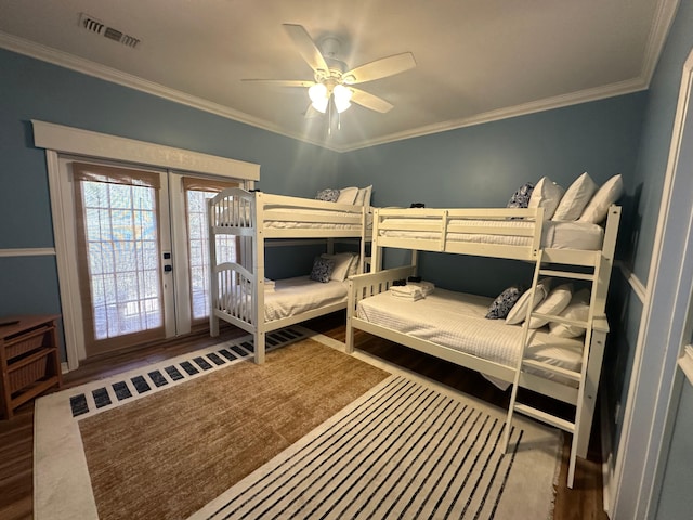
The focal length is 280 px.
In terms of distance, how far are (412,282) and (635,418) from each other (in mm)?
2224

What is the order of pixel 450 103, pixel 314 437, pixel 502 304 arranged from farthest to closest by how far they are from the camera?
1. pixel 450 103
2. pixel 502 304
3. pixel 314 437

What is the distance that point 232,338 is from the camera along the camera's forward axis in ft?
10.6

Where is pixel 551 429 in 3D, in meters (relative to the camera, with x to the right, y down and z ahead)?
(1.43, 1.18, 1.92)

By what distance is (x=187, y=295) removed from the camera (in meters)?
3.28

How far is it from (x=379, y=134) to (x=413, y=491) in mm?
3926

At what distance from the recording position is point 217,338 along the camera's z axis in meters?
3.23

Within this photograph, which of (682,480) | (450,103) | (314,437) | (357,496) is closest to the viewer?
(682,480)

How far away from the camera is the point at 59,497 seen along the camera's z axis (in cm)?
137

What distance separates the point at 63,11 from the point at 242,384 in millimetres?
2853

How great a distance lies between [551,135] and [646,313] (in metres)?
2.32

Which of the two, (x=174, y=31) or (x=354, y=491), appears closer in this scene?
(x=354, y=491)

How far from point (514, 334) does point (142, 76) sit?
12.9 feet

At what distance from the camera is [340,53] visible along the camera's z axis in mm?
2070

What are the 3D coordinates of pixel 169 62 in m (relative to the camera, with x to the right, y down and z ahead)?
(-1.48, -1.66, 2.31)

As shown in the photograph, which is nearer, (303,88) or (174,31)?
(174,31)

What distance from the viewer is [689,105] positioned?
43.0 inches

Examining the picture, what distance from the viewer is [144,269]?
2.95 m

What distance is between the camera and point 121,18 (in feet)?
5.95

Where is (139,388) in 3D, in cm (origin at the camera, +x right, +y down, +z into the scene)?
(-169, 104, 224)

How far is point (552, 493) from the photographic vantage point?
146cm

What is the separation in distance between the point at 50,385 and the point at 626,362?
4.03 metres

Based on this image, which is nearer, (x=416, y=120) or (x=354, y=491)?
(x=354, y=491)
